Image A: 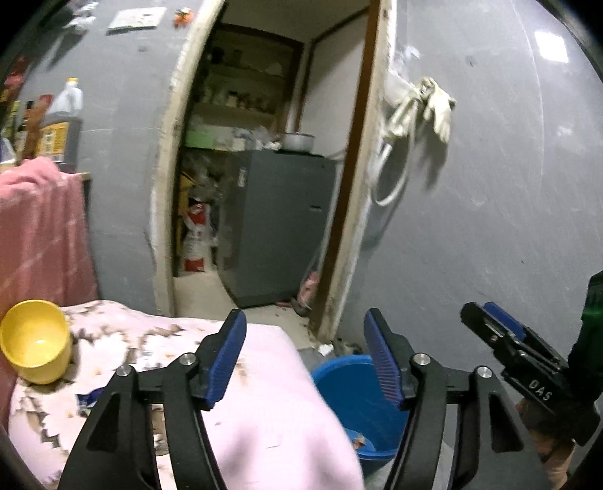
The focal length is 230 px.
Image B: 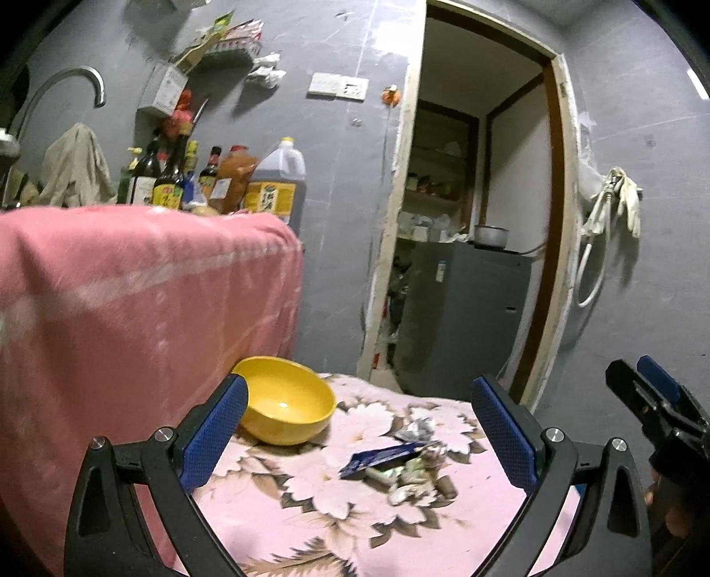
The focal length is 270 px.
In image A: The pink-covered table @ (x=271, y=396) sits 24.9 cm from the camera.
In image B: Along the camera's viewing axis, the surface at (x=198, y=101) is 60.5 cm out.
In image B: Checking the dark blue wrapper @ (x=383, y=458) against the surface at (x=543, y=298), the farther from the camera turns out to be the surface at (x=543, y=298).
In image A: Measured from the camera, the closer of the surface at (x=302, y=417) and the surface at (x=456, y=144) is the surface at (x=302, y=417).
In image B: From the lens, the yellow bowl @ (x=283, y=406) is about 36.4 cm away.
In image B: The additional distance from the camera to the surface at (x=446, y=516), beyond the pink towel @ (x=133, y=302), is 11.2 cm.
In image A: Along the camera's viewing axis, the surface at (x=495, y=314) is 16.6 cm out.
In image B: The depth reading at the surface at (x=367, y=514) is 20.8 cm.
